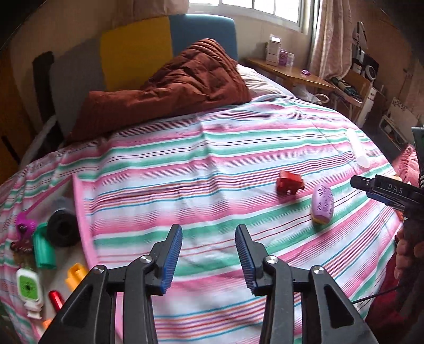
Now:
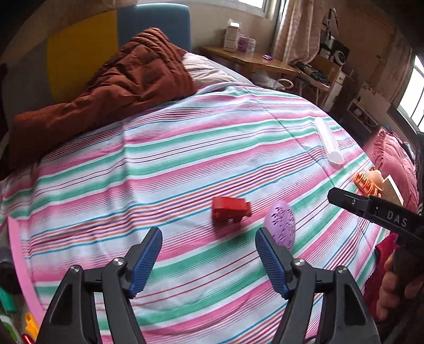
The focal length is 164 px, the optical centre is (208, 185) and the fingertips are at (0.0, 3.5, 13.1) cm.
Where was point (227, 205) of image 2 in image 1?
[290, 177]
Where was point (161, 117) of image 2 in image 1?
[229, 115]
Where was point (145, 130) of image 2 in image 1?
[218, 123]
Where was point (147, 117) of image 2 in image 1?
[217, 114]
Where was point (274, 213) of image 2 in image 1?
[319, 189]
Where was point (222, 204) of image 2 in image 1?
[287, 175]
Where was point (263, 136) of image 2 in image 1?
[307, 139]
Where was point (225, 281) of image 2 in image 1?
[286, 235]
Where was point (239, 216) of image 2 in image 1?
[296, 188]
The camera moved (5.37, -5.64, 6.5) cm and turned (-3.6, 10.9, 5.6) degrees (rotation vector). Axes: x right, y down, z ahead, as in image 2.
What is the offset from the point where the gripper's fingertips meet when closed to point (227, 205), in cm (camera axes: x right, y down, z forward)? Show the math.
In image 1: (290, 177)
Lens distortion: small
Without the rotation = (290, 177) rotated by (3.6, -10.9, -5.6) degrees = (253, 162)
Parallax in y = 162 - 205 = -43 px
Pixels from centre = 162 - 185 = -23 px
Depth = (focal length · move down - pixels from centre · move ahead) / parallax = (164 · (-5.64) - (-23) · 6.5) / (-43) = (-924.96 - (-149.5)) / (-43) = -775.46 / (-43) = 18.0 cm
Right of the camera = (x - centre x) · depth / focal length = (227 - 208) · 18.0 / 164 = 2.1 cm
Down from the camera = (y - centre y) · depth / focal length = (205 - 185) · 18.0 / 164 = 2.2 cm
From the fingertips = (right, down, depth) - fingertips = (2.1, 2.2, 18.0) - (0.0, 3.5, 13.1) = (2.1, -1.3, 4.9) cm
Is that point where the fingertips would close? no
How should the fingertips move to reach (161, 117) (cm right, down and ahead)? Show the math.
In image 1: (229, 115)
Lens distortion: too large to triangulate
Estimated depth ≈ 28.0 cm
Right of the camera ≈ -8.9 cm
Down from the camera ≈ -12.8 cm
From the fingertips = (right, down, depth) - fingertips = (-8.9, -12.8, 28.0) - (0.0, 3.5, 13.1) = (-8.9, -16.3, 14.9) cm
Is that point where the fingertips would close? no
